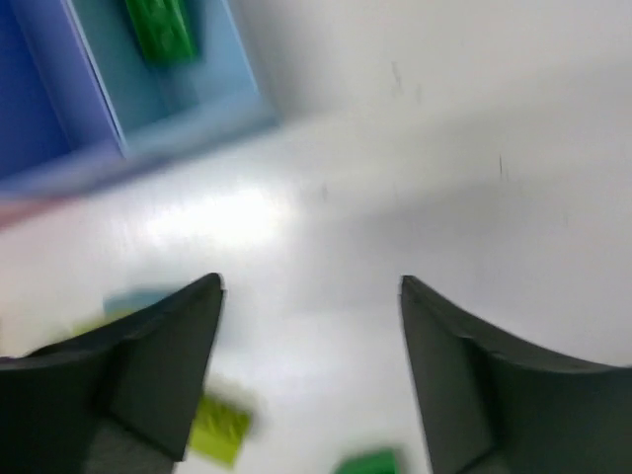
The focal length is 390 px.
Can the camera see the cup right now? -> no
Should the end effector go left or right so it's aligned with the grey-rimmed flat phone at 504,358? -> I can't tell, because I don't see any grey-rimmed flat phone.
Are you pointing at the light blue bin at 173,94 closely enough that the miss is under 4 centimetres? -> no
